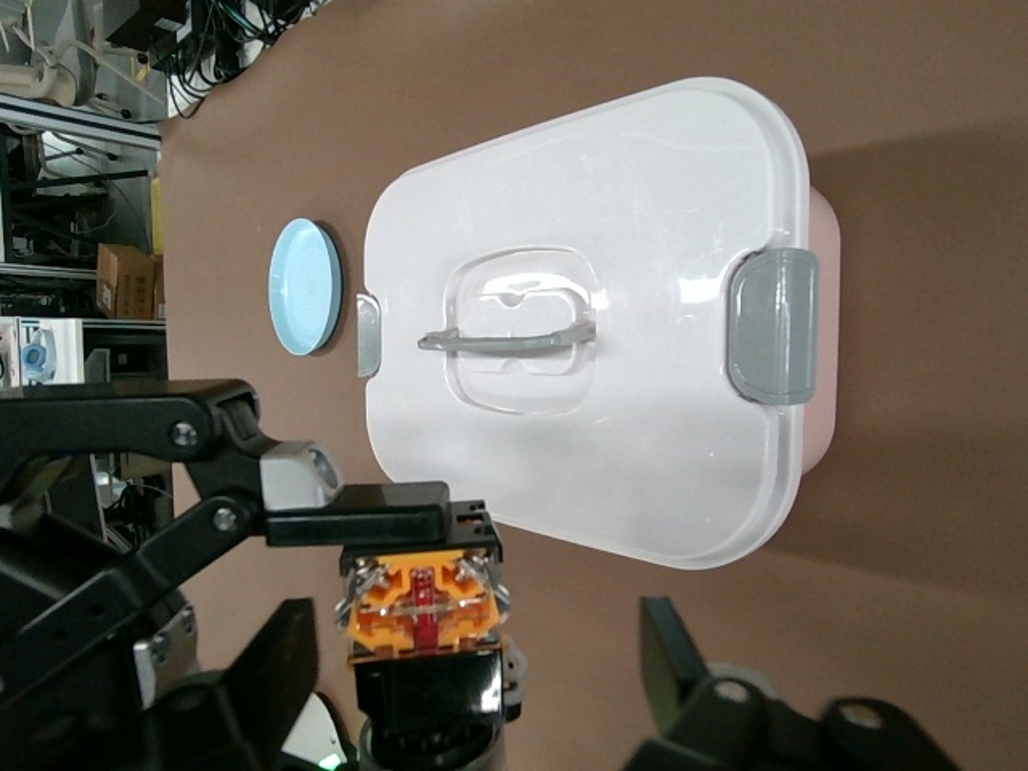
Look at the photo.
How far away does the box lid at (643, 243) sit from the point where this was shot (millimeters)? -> 306 mm
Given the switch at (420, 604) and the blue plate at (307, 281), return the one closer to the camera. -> The switch
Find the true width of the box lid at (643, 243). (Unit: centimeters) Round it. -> 30 cm
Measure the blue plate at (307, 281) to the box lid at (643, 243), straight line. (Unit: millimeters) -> 639 mm
